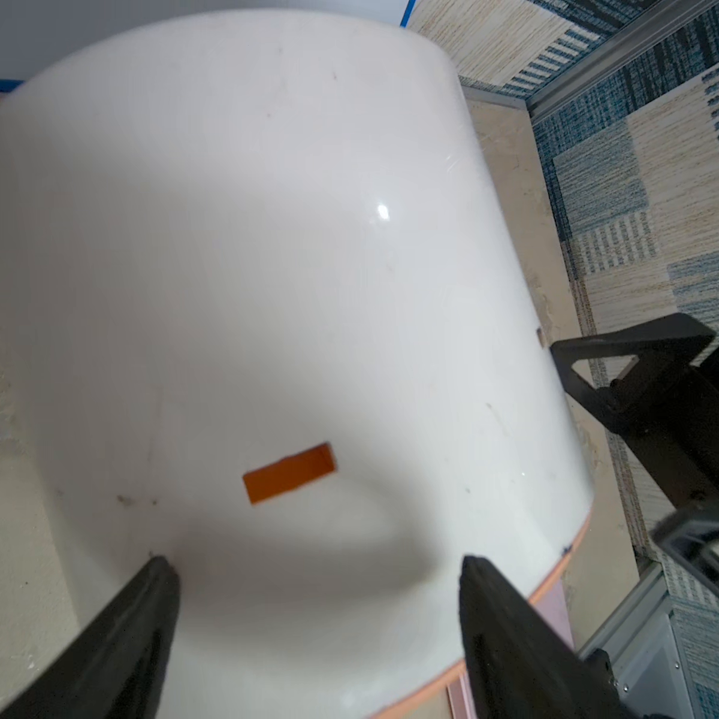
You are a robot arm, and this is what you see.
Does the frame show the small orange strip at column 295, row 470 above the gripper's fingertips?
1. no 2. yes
2. yes
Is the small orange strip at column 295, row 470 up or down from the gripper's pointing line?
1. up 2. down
1. up
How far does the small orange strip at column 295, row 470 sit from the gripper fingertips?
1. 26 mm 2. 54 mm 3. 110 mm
1. 26 mm
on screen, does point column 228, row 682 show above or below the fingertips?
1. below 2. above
1. below
